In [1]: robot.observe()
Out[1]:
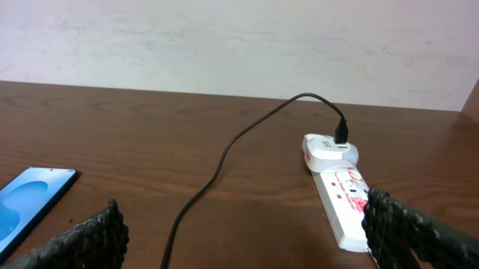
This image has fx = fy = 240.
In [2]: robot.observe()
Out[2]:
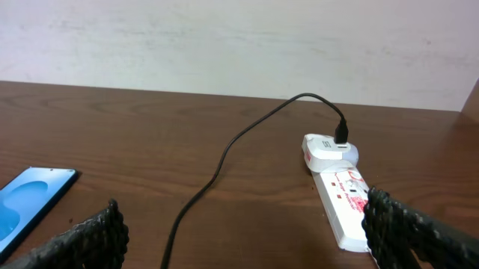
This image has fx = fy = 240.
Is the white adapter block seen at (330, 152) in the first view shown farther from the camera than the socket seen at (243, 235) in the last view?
Yes
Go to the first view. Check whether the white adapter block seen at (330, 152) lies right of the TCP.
Yes
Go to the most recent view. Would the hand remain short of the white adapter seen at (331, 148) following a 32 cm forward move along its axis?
No
